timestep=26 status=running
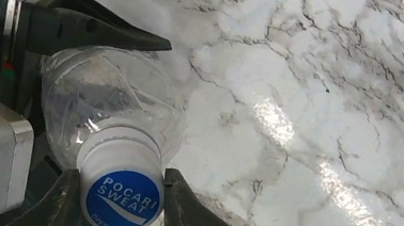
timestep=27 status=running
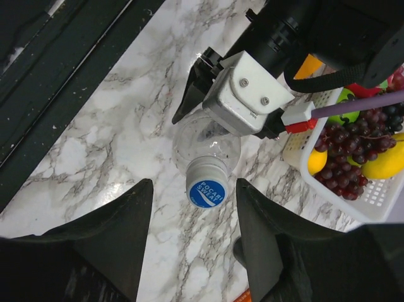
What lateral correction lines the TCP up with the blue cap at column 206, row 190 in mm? 8 mm right
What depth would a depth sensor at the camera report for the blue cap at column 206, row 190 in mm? 169 mm
